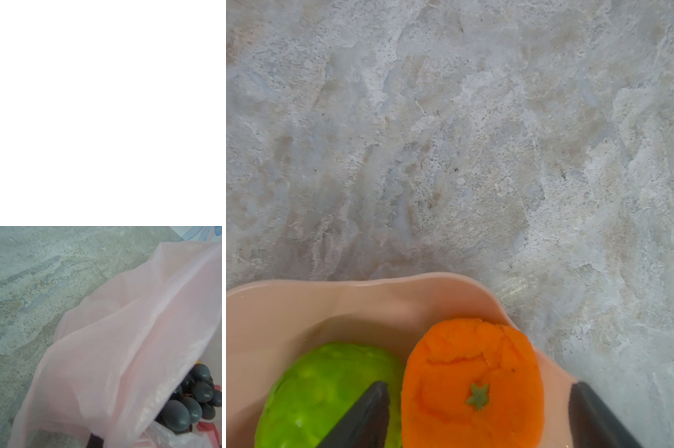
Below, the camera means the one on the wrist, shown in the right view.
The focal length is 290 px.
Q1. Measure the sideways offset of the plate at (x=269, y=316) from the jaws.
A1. 0.095 meters to the left

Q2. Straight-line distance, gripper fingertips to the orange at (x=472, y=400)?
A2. 0.028 meters

